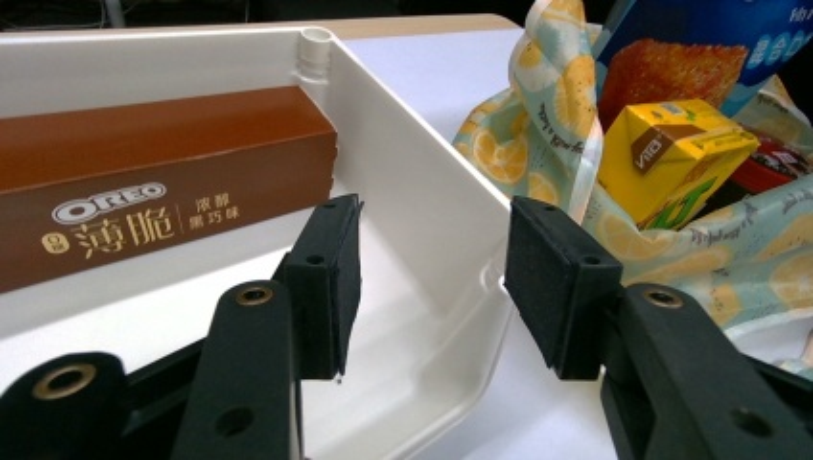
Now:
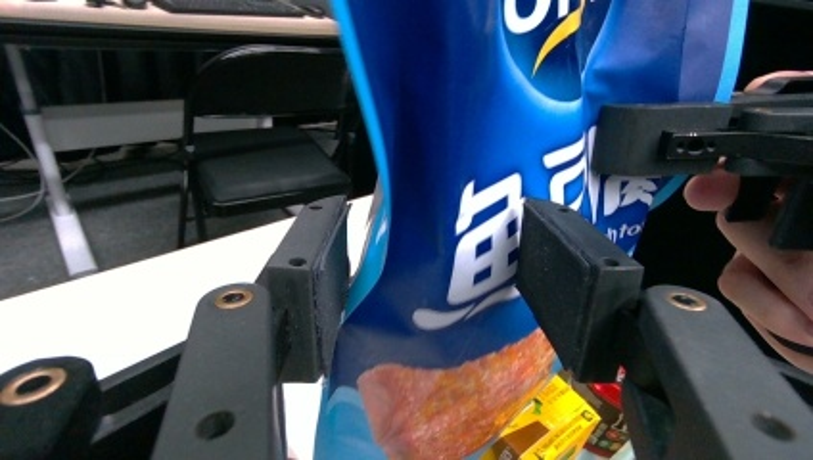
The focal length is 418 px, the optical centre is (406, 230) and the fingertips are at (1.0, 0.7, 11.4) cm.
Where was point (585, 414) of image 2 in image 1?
[744, 135]
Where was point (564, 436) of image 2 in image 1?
[724, 139]
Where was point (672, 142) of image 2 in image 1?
out of view
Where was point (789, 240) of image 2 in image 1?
out of view
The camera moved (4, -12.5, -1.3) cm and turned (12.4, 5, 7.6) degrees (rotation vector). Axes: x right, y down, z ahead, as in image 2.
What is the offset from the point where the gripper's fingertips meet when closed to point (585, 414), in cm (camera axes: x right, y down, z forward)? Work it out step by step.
Match in image 1: (744, 135)
Lens distortion: small
Corrected for the turn = (744, 135) rotated by (-12.4, -5, -7.6) degrees = (670, 193)
Shift in y = 193 - 414 = -221 px
Pixels from centre = 193 - 230 = -37 px
Depth = (focal length * move down - pixels from centre * move ahead) / shift = (418 * (-12.5) - (-37) * (-1.3)) / (-221) = (-5225 - 48.1) / (-221) = -5273.1 / (-221) = 23.9 cm
Right of the camera ≈ 10.3 cm
Down from the camera ≈ 10.6 cm
Offset = (right, down, depth) - fingertips = (10.3, 10.6, 23.9) - (1.0, 0.7, 11.4) = (9.3, 9.9, 12.5) cm
Is that point where the fingertips would close? no
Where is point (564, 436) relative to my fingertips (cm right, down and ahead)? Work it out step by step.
Match in image 1: (724, 139)
Lens distortion: small
Corrected for the turn = (724, 139) rotated by (-12.4, -5, -7.6) degrees = (654, 198)
Shift in y = 198 - 436 = -238 px
Pixels from centre = 198 - 230 = -32 px
Depth = (focal length * move down - pixels from centre * move ahead) / shift = (418 * (-12.5) - (-32) * (-1.3)) / (-238) = (-5225 - 41.6) / (-238) = -5266.6 / (-238) = 22.1 cm
Right of the camera = (x - centre x) * depth / focal length = (564 - 406) * 22.1 / 418 = 8.4 cm
Down from the camera = (y - centre y) * depth / focal length = (436 - 230) * 22.1 / 418 = 10.9 cm
Offset = (right, down, depth) - fingertips = (8.4, 10.9, 22.1) - (1.0, 0.7, 11.4) = (7.4, 10.2, 10.7) cm
Is that point where the fingertips would close? no
